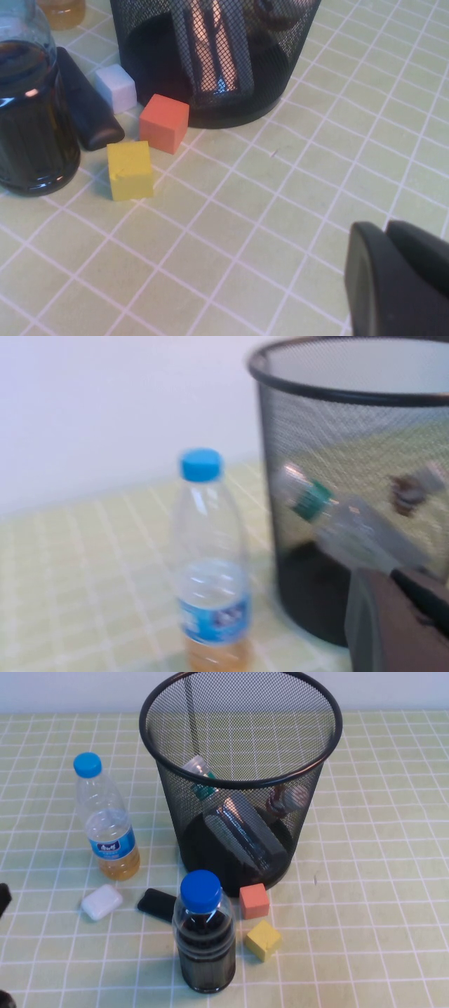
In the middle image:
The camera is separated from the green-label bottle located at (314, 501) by 368 mm.
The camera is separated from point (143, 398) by 697 mm.
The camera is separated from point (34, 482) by 694 mm.
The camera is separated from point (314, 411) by 314 mm.
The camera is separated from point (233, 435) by 797 mm.
